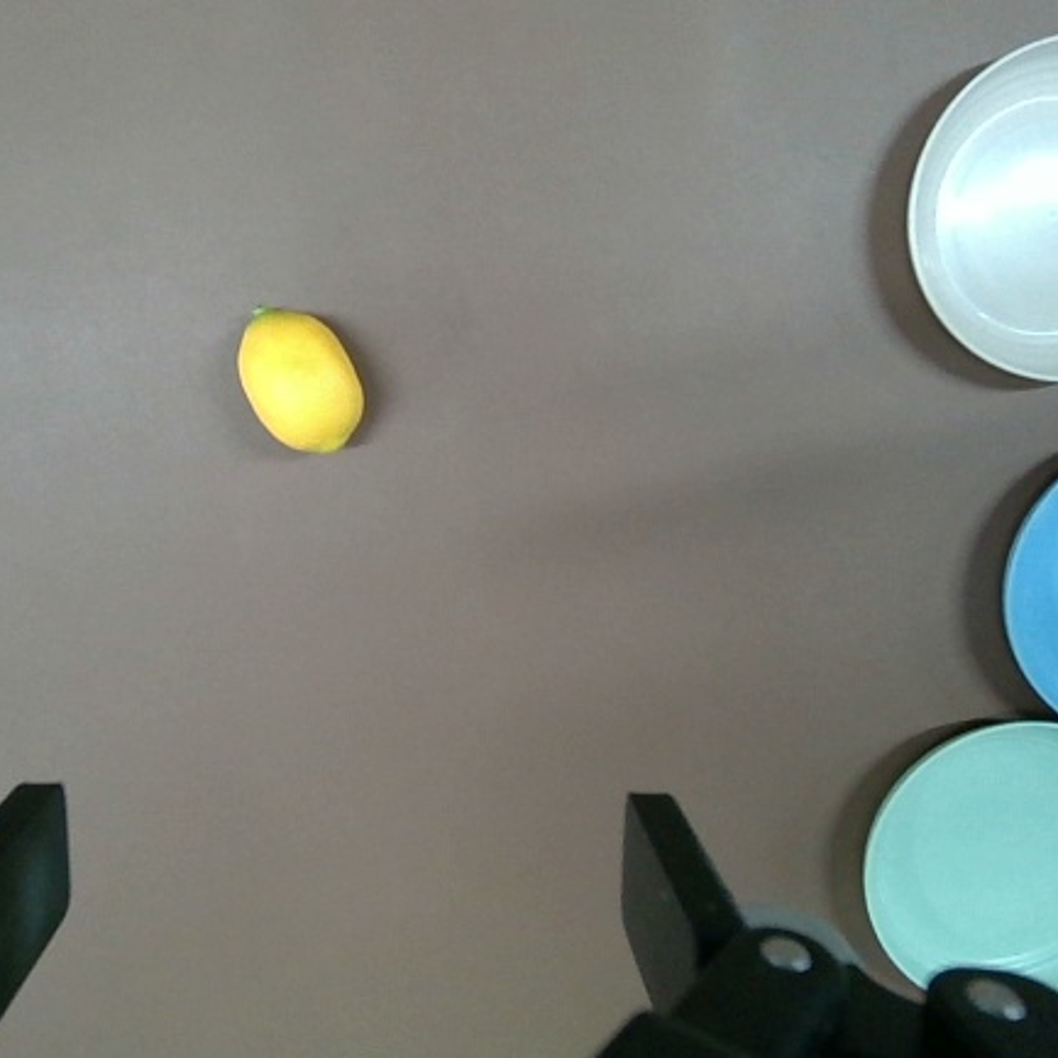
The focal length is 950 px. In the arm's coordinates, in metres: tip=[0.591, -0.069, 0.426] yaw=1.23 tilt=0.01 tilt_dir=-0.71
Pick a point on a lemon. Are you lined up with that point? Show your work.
Lemon: pixel (296, 372)
Going straight down, the gripper lands at: (392, 516)
Error right in the picture ≈ -0.049 m
Error up in the picture ≈ 0.090 m
Picture right, in the arm's axes = (cos(yaw), sin(yaw)) = (cos(1.23), sin(1.23)) = (0.334, 0.942)
Picture up, in the arm's axes = (-sin(yaw), cos(yaw)) = (-0.942, 0.334)
Move = error right × picture right + error up × picture up = -0.049 × (0.334, 0.942) + 0.090 × (-0.942, 0.334) = (-0.101, -0.016) m
Goal = tip + move = (0.591, -0.069) + (-0.101, -0.016) = (0.490, -0.085) m
Distance to move = √((-0.101)² + (-0.016)²) = 0.102 m
Lined up (within 0.02 m)? 0.102 ≥ 0.02, so no
